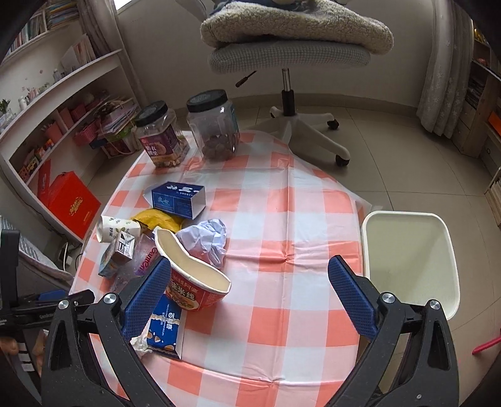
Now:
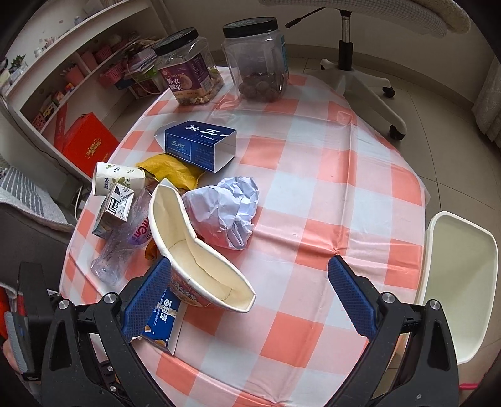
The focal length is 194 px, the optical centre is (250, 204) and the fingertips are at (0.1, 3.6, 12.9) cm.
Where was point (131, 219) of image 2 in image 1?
[135, 258]
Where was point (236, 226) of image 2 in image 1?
[213, 249]
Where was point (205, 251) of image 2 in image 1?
[196, 263]
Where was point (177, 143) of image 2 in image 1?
[162, 200]
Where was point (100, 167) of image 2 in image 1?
[104, 219]
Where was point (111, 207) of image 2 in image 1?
[120, 248]
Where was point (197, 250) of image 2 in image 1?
[189, 265]
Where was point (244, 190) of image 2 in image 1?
[215, 228]
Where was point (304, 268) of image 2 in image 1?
[266, 273]
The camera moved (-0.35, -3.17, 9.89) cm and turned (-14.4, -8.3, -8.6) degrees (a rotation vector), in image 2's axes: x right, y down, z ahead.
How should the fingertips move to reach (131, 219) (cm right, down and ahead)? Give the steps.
Match in image 1: (135, 258)
Lens distortion: too large to triangulate
Depth: about 22.0 cm
Right of the camera: about -15.7 cm
Down from the camera: about 2.0 cm
Offset = (right, down, depth) - fingertips = (-15.7, 2.0, 22.0) - (0.1, 3.6, 12.9) = (-15.8, -1.6, 9.1) cm
Between the fingers? no
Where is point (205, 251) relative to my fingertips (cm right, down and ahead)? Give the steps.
Match in image 1: (196, 263)
Lens distortion: small
Without the rotation = (196, 263) rotated by (14.4, 8.3, 8.6) degrees = (223, 206)
Disparity in y = 206 - 251 = -45 px
Pixels from centre = 206 - 204 = 2 px
Depth = (focal length * move down - pixels from centre * move ahead) / disparity = (194 * (-3.17) - 2 * 9.89) / (-45) = (-614.98 - 19.78) / (-45) = -634.76 / (-45) = 14.1 cm
Right of the camera: about -3.4 cm
Down from the camera: about 3.6 cm
Offset = (right, down, depth) - fingertips = (-3.4, 3.6, 14.1) - (0.1, 3.6, 12.9) = (-3.5, 0.0, 1.2) cm
Between the fingers? maybe
